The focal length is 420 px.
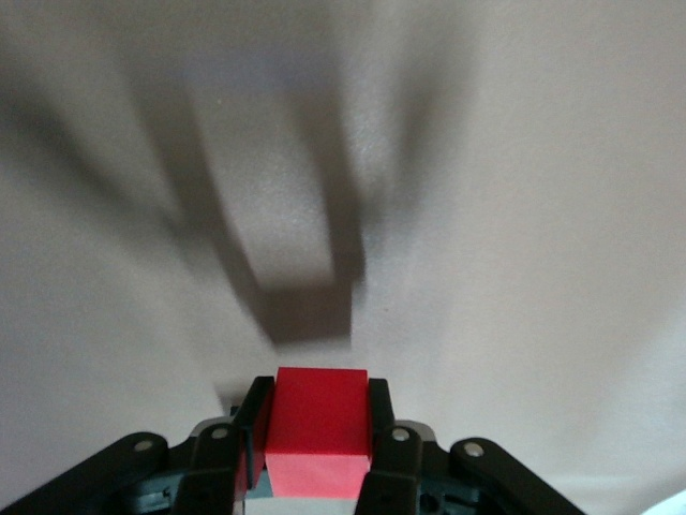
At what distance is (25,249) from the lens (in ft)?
0.447

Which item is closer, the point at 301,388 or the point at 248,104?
the point at 248,104

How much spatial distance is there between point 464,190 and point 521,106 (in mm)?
30

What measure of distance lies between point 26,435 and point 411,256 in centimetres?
21.5

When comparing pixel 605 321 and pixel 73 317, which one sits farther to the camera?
pixel 605 321

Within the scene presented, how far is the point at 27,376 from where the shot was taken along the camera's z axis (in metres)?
0.179

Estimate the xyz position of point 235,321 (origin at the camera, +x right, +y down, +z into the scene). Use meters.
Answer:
(-0.045, 0.024, 0.168)

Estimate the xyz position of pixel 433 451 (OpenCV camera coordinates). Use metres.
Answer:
(0.025, 0.054, 0.117)

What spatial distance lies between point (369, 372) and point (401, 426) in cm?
8.1

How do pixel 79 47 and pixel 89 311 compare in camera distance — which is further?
pixel 89 311

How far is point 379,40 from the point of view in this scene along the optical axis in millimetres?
104

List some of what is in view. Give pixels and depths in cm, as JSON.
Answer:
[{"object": "red cube", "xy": [316, 424], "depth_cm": 13.5}]

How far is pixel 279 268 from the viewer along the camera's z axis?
15.3cm

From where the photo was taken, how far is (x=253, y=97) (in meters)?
0.111

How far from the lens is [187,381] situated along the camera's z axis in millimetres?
192

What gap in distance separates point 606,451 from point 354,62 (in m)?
0.310

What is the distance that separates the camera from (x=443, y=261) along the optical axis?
157 millimetres

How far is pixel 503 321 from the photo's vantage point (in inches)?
7.23
